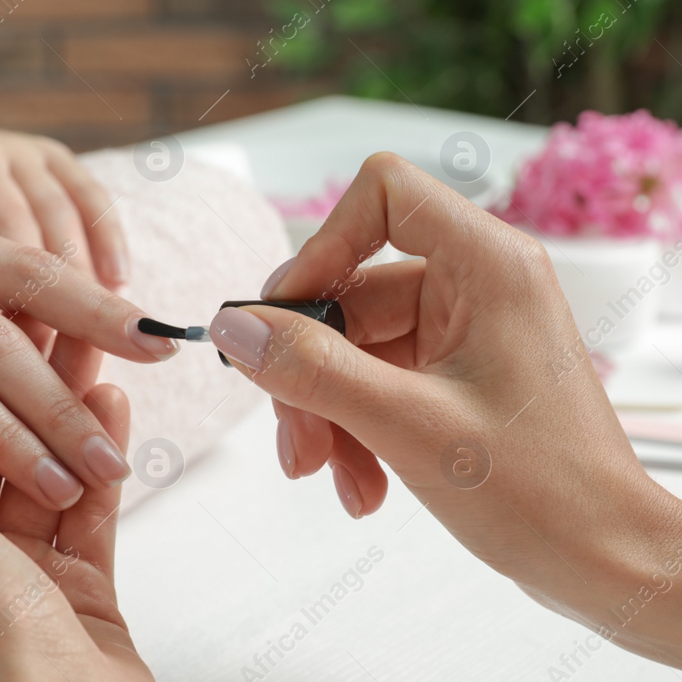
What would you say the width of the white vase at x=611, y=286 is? 0.062 m.
